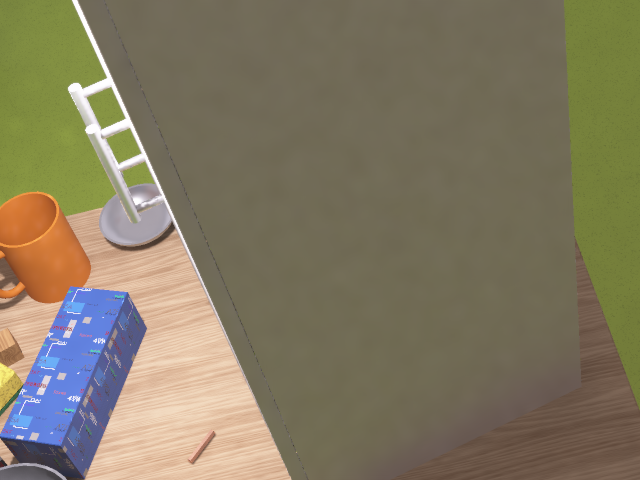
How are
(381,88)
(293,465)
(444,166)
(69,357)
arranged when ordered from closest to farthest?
(381,88), (444,166), (293,465), (69,357)

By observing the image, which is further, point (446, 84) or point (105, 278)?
point (105, 278)

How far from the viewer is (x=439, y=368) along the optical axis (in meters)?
1.06

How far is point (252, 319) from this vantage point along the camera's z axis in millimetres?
907

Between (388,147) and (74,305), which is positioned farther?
(74,305)

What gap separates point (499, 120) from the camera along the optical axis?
86.4cm

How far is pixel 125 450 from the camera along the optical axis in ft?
4.08

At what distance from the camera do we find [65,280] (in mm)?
1380

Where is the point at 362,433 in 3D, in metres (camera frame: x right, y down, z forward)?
(0.040, 0.181, 1.081)

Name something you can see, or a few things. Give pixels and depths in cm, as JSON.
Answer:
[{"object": "box", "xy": [75, 381], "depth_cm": 122.4}]

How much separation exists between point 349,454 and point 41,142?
5.361 ft

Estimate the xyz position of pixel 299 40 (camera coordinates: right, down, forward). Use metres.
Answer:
(-0.013, -0.128, 0.738)

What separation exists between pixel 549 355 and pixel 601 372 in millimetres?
102

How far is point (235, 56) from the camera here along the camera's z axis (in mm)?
727

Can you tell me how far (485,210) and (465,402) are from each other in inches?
10.24

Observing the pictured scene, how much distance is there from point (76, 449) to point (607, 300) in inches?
42.77

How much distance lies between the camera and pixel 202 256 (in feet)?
2.78

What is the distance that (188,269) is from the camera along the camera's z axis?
4.564 feet
